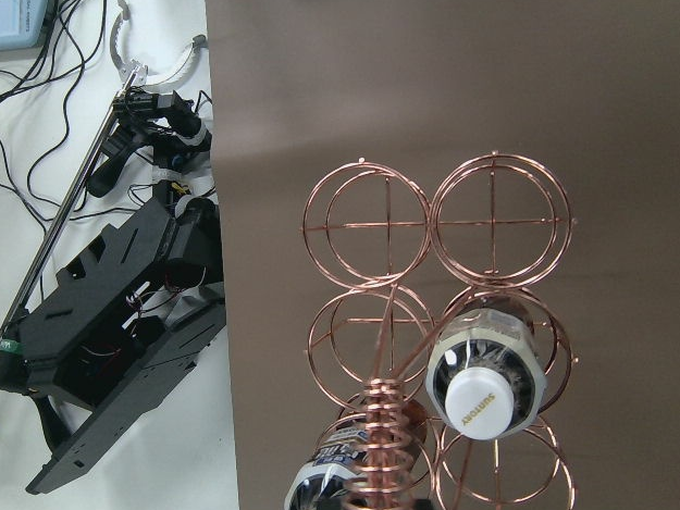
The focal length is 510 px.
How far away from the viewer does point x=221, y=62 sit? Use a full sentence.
Measured from the camera, point x=221, y=62 is 611 millimeters away.

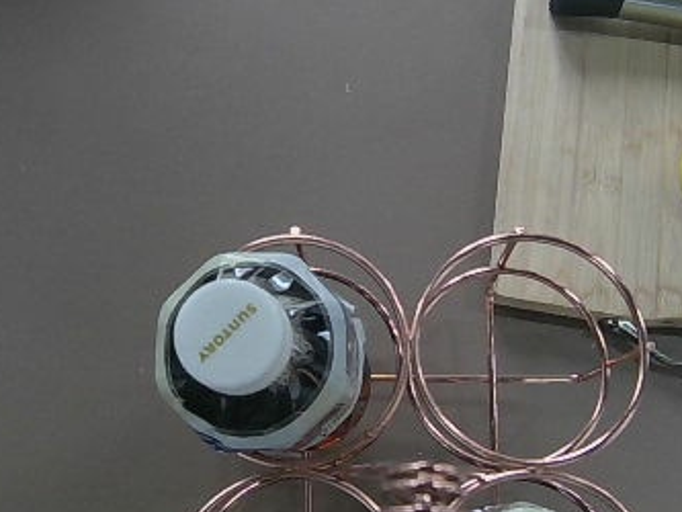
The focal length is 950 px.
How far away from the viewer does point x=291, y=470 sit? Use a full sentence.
Measured from the camera, point x=291, y=470 is 448 millimeters away.

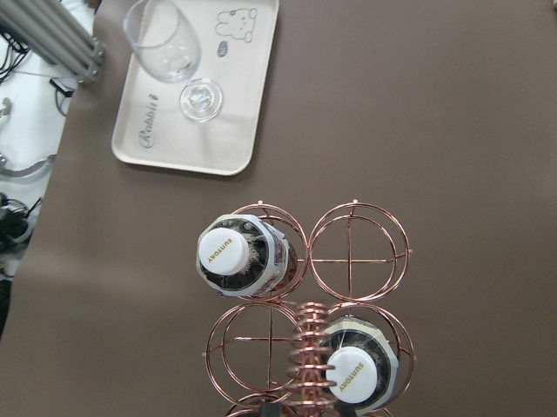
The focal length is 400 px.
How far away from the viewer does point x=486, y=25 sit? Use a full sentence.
Measured from the camera, point x=486, y=25 is 606 millimeters away.

